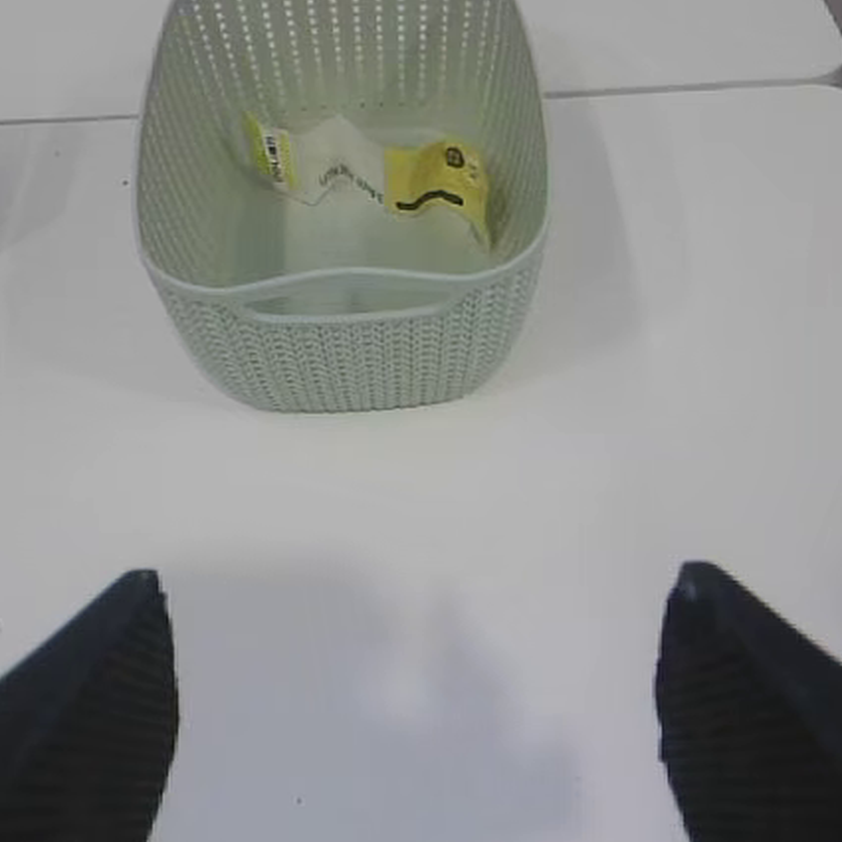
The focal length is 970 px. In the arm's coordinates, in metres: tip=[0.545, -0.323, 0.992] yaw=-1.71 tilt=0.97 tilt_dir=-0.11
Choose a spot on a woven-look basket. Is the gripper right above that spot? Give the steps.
Woven-look basket: at (357, 349)
Spot straight below the gripper: (429, 828)
Gap right in the picture: about -0.022 m
Gap up in the picture: about 0.156 m
Picture right, in the arm's axes = (cos(yaw), sin(yaw)) = (cos(-1.71), sin(-1.71)) = (-0.139, -0.990)
Picture up, in the arm's axes = (-sin(yaw), cos(yaw)) = (0.990, -0.139)
Move = gap right * picture right + gap up * picture up = -0.022 * (-0.139, -0.990) + 0.156 * (0.990, -0.139) = (0.157, 0.000) m
New position = tip + move = (0.545, -0.323) + (0.157, 0.000) = (0.702, -0.323) m
Distance to move = sqrt(0.157^2 + 0.000^2) = 0.157 m
Lined up (within 0.02 m)? 0.157 >= 0.02, so no
